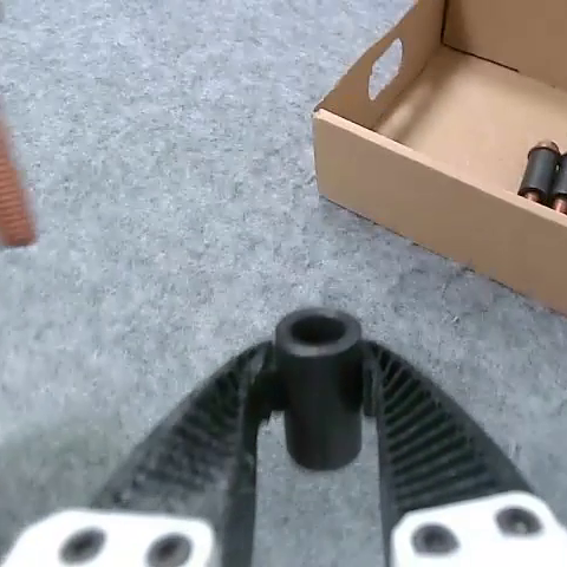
Grasp planning: width of the short black cylindrical sleeve?
1.9 cm
wondering how long the short black cylindrical sleeve is
3.9 cm
